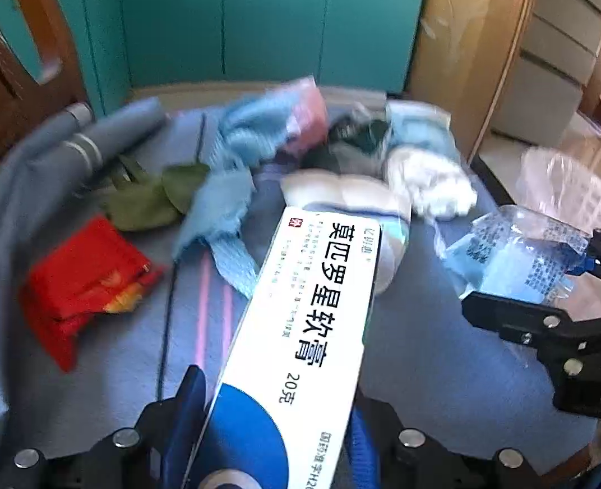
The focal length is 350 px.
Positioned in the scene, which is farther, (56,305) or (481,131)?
(481,131)

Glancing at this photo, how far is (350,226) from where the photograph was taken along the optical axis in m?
0.135

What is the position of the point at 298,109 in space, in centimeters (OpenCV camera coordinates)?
(0.0, -10.2, 24.7)

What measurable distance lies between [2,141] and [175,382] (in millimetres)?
210

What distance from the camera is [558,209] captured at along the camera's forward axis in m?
0.231

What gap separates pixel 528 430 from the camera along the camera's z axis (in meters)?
0.148

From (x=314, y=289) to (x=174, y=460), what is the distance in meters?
0.070

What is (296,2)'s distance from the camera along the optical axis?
1.194 metres

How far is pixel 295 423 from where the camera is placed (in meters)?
0.087

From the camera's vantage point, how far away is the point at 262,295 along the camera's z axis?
0.115 m

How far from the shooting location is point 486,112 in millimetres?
983

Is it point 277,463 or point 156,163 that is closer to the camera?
point 277,463

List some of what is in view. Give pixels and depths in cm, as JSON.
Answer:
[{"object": "box", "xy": [287, 351], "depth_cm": 10.2}]

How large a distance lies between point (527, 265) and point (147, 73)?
1.621 meters

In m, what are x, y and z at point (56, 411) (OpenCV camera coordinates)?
(-0.128, 0.085, 0.131)

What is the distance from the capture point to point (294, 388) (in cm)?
9.4

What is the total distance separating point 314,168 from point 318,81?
1.444 meters

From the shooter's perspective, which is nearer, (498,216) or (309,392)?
(309,392)
